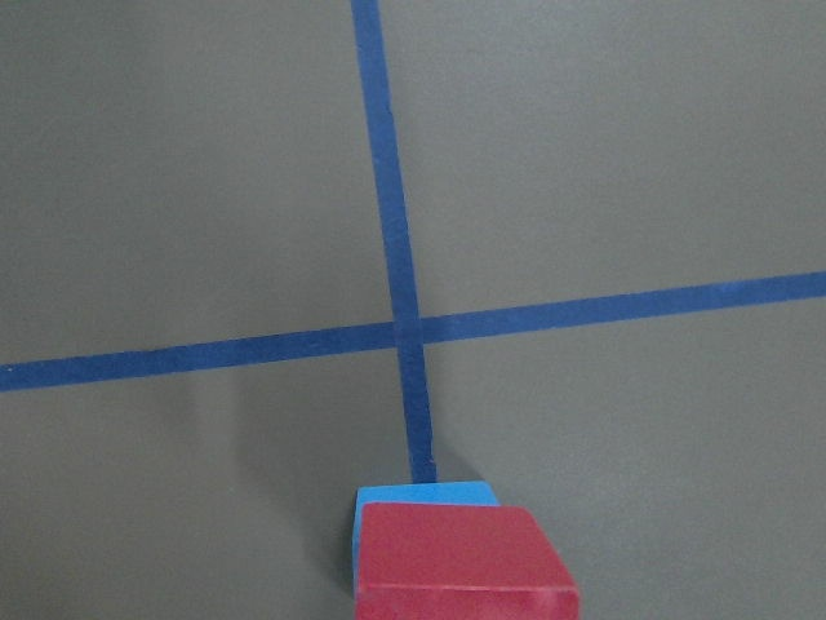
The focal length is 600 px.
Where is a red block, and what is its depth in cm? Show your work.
Pixel: (436, 562)
Endpoints: (360, 561), (560, 561)
Apparent size = 560 - 360 = 200 px
Actual size ≈ 5.0 cm
Distance from the camera = focal length · actual size / apparent size = 600 · 5.0 / 200 = 15.0 cm
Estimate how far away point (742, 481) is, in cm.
23.8
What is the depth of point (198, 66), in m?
0.219
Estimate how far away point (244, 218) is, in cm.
22.3
